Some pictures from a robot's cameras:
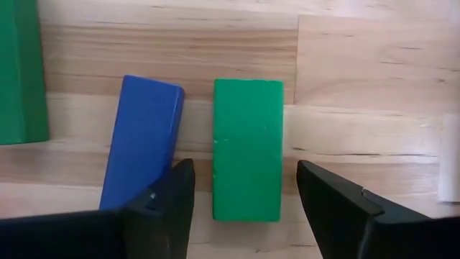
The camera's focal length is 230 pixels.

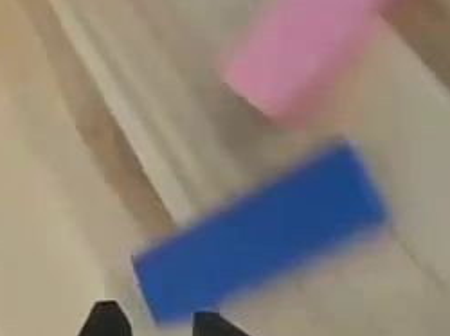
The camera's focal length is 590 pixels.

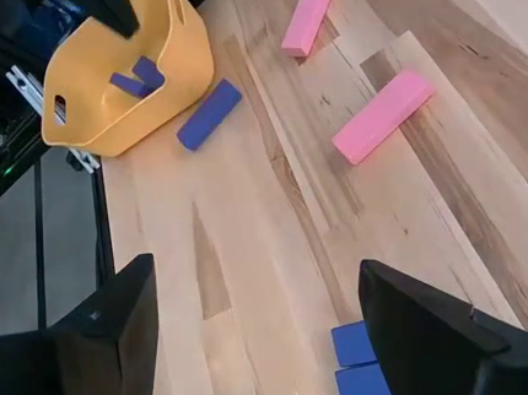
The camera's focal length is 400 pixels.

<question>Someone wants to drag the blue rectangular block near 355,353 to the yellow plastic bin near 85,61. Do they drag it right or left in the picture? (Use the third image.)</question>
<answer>left</answer>
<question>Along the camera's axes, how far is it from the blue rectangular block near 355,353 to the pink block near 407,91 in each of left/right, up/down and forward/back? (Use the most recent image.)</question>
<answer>right by 4.4 cm, up by 17.4 cm and forward by 2.8 cm</answer>
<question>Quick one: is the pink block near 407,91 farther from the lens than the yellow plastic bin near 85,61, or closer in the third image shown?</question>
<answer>closer</answer>
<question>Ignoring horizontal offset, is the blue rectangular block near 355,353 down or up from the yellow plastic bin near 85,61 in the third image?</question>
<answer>down</answer>
